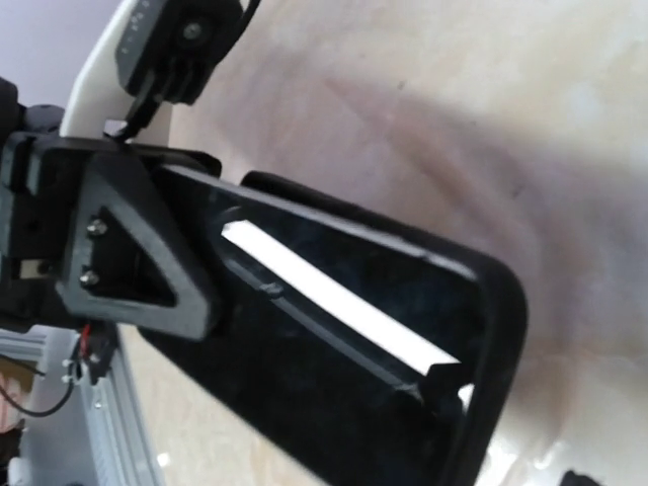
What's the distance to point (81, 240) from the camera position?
0.187m

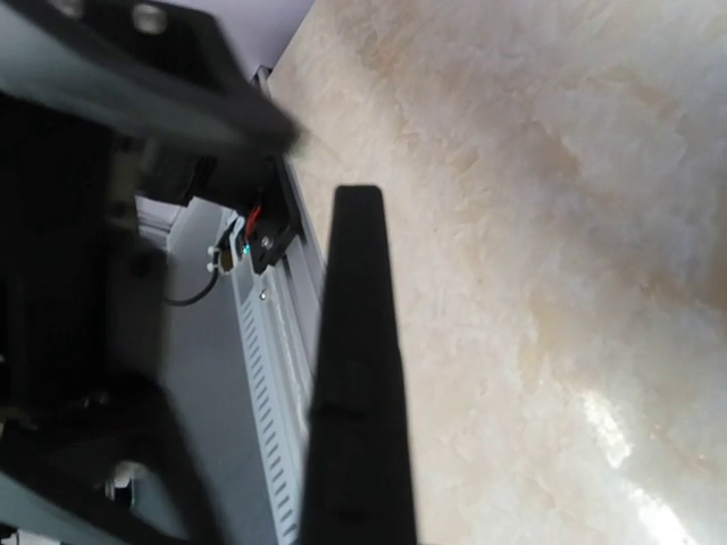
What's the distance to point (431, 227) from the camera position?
0.353m

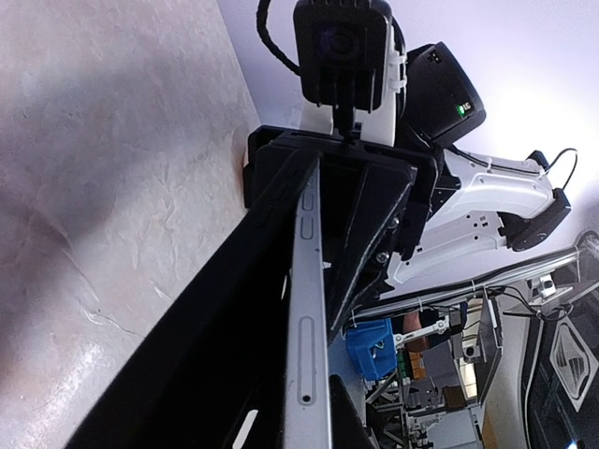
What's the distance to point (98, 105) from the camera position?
0.193m

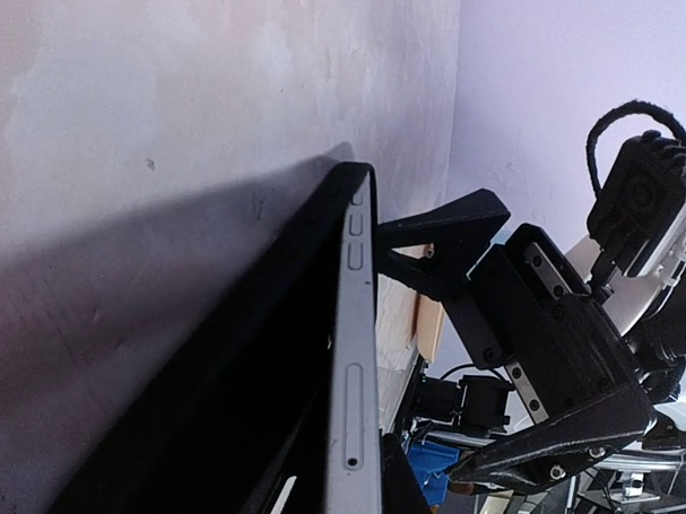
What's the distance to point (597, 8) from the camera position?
0.496m

